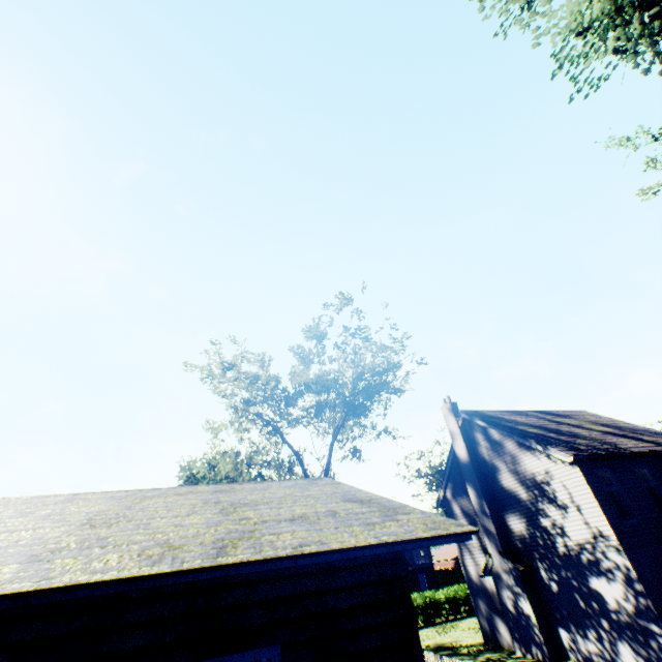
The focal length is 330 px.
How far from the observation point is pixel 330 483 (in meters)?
9.53

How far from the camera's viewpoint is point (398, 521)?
524 centimetres

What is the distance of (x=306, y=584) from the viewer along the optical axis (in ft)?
16.0

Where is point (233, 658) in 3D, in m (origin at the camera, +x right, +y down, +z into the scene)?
(-1.24, 4.14, 4.19)

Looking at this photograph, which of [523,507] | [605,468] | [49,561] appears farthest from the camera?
[523,507]

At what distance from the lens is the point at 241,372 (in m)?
28.3

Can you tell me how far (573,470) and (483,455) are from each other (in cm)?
522

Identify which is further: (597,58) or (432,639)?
(432,639)

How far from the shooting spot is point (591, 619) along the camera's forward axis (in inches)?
523

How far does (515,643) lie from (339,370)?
59.9 ft

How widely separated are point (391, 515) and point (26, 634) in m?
4.91

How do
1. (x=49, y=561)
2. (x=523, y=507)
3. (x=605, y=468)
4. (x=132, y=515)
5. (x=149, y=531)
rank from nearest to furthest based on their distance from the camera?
(x=49, y=561) < (x=149, y=531) < (x=132, y=515) < (x=605, y=468) < (x=523, y=507)

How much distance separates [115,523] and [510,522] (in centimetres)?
1862

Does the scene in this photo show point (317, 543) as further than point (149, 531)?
No

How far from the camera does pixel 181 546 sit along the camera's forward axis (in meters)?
4.27

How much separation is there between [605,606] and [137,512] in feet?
56.9

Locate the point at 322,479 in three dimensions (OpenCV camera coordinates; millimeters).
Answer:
(-278, 4695, 10469)

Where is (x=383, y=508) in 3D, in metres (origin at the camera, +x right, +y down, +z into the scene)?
(0.98, 3.33, 6.21)

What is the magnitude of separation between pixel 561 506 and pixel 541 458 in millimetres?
2023

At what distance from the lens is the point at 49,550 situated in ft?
13.8

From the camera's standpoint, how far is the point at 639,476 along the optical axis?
15023 millimetres

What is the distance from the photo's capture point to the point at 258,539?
14.8ft
